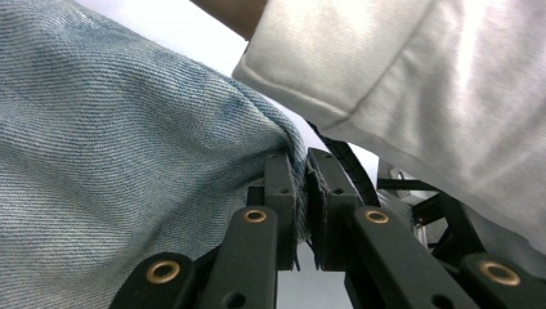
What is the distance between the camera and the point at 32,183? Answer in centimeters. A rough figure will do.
9 cm
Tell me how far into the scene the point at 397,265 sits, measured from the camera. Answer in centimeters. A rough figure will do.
5 cm
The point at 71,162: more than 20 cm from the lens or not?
No
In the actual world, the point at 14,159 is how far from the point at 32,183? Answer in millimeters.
9 mm
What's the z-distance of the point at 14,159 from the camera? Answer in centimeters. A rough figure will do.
8 cm
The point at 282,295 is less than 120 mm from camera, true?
No
